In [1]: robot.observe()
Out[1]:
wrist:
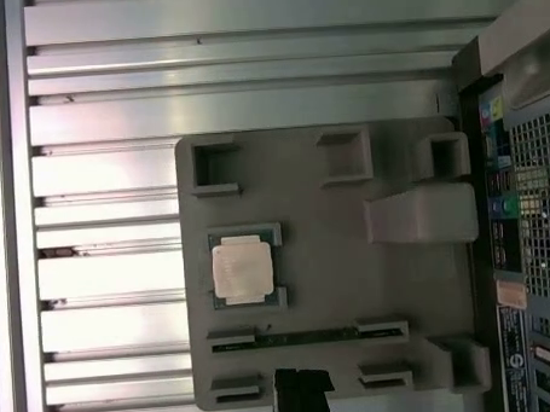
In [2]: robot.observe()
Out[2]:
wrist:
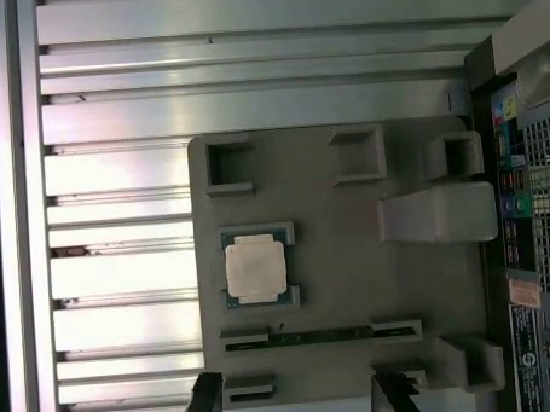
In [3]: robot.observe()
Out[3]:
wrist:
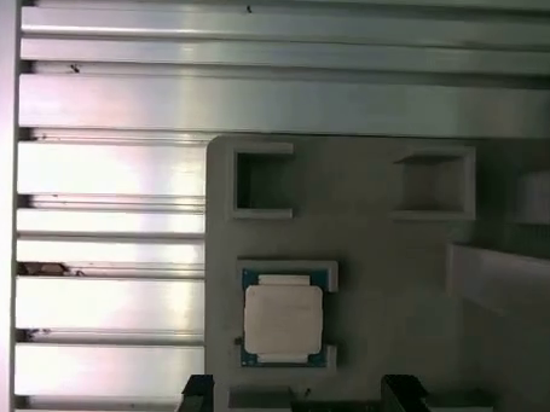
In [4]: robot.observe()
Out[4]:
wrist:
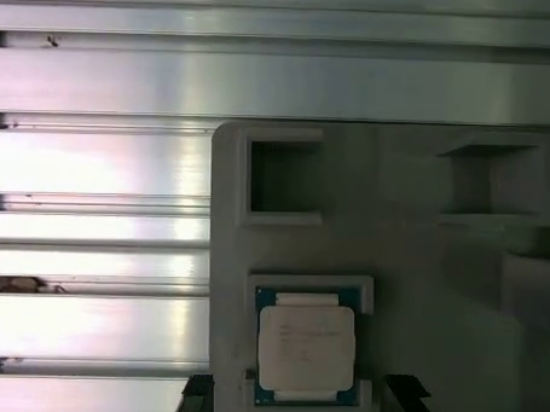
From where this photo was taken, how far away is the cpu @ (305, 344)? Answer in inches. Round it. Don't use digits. eight inches
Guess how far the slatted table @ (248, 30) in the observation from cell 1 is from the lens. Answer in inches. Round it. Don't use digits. fifteen inches
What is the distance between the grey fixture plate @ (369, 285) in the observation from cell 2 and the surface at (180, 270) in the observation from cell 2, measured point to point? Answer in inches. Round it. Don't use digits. six inches
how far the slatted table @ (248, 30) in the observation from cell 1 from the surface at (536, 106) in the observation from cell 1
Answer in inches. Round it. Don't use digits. eight inches
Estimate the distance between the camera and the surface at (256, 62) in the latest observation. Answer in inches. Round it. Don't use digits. nine inches
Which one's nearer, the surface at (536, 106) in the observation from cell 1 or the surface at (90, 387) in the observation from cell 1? the surface at (536, 106) in the observation from cell 1
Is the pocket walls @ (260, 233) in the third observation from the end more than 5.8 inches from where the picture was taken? yes
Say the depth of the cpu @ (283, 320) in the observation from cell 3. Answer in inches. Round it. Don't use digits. ten inches
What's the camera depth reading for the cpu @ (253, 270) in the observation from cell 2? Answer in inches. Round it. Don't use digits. fourteen inches
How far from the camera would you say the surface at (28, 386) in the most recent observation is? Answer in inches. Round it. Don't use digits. nine inches
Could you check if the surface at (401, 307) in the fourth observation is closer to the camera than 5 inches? no
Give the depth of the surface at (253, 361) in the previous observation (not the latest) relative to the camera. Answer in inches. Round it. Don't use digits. ten inches
